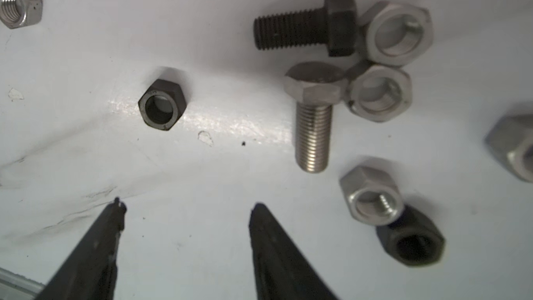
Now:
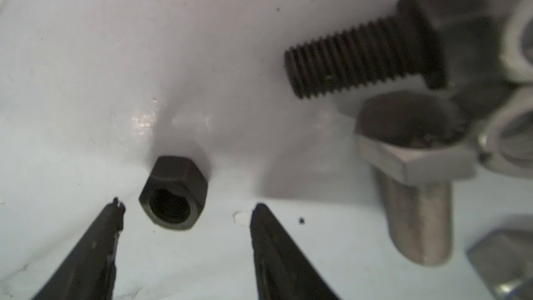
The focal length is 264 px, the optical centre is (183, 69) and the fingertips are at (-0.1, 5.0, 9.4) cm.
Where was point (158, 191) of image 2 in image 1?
[153, 98]
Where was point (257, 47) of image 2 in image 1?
[239, 15]
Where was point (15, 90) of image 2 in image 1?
[63, 8]
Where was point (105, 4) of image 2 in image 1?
out of view
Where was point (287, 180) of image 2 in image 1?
[239, 110]
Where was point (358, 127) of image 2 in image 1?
[287, 73]
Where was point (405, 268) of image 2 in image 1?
[301, 188]
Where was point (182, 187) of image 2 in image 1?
[171, 97]
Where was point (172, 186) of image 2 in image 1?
[164, 95]
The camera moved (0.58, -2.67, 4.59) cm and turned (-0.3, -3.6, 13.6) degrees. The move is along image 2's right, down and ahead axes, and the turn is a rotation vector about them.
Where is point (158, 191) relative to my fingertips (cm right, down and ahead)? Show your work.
Same point in image 1: (153, 98)
Lens distortion: small
Corrected for the turn = (153, 98) rotated by (0.3, 3.6, -13.6) degrees = (177, 101)
Parallax in y = 101 − 191 = -90 px
Pixels from centre = 101 − 69 = 32 px
Depth = (focal length × move down − pixels from centre × move ahead) / parallax = (264 × (-2.67) − 32 × 4.59) / (-90) = (-704.88 − 146.88) / (-90) = -851.76 / (-90) = 9.5 cm
Right of the camera ≈ -0.9 cm
Down from the camera ≈ 4.1 cm
Offset = (right, down, depth) − fingertips = (-0.9, 4.1, 9.5) − (-0.1, 5.0, 9.4) = (-0.8, -0.9, 0.1) cm
Between the fingers? yes
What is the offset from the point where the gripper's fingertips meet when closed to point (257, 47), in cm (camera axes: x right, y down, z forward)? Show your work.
Same point in image 1: (239, 15)
Lens distortion: small
Corrected for the turn = (239, 15) rotated by (0.3, 3.6, -13.6) degrees = (242, -1)
Parallax in y = -1 − 47 = -48 px
Pixels from centre = -1 − 69 = -70 px
Depth = (focal length × move down − pixels from centre × move ahead) / parallax = (264 × (-2.67) − (-70) × 4.59) / (-48) = (-704.88 − (-321.3)) / (-48) = -383.58 / (-48) = 8.0 cm
Right of the camera = (x − centre x) × depth / focal length = (257 − 183) × 8.0 / 264 = 2.2 cm
Down from the camera = (y − centre y) × depth / focal length = (47 − 69) × 8.0 / 264 = -0.7 cm
Offset = (right, down, depth) − fingertips = (2.2, -0.7, 8.0) − (-0.1, 5.0, 9.4) = (2.3, -5.7, -1.4) cm
Between the fingers? no
